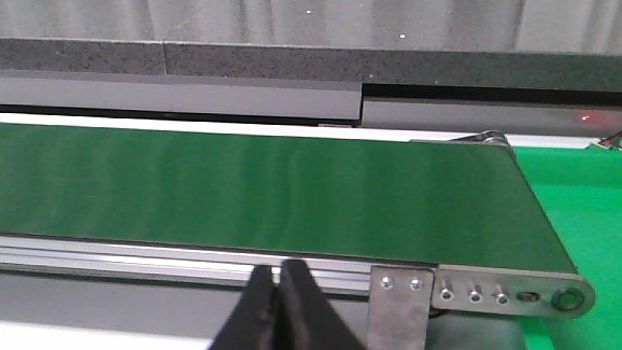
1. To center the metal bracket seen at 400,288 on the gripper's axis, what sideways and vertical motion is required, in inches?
right by 2.6 and down by 4.0
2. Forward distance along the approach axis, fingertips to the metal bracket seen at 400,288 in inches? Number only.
6.1
